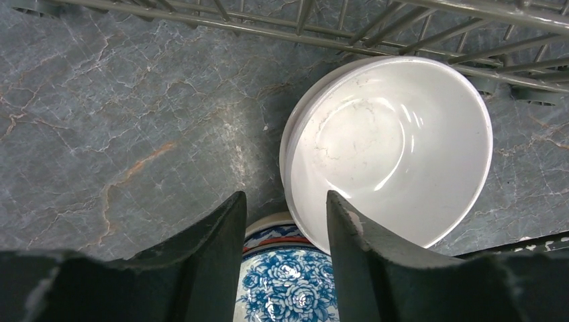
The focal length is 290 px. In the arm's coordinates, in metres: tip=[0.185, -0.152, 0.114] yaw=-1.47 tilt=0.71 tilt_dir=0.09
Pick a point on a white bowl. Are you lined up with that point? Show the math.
White bowl: pixel (390, 141)
Spot straight below the gripper: (285, 197)
Offset right in the picture ≈ 0.068 m
Offset up in the picture ≈ 0.024 m
Picture right, in the arm's axes = (cos(yaw), sin(yaw)) = (cos(-1.47), sin(-1.47)) = (0.101, -0.995)
Picture up, in the arm's axes = (-sin(yaw), cos(yaw)) = (0.995, 0.101)
Move = offset right × picture right + offset up × picture up = 0.068 × (0.101, -0.995) + 0.024 × (0.995, 0.101) = (0.031, -0.065) m
New position = tip + move = (0.185, -0.152) + (0.031, -0.065) = (0.216, -0.217) m
Distance to move = √(0.031² + (-0.065)²) = 0.072 m
Lined up (within 0.02 m)? 0.072 ≥ 0.02, so no
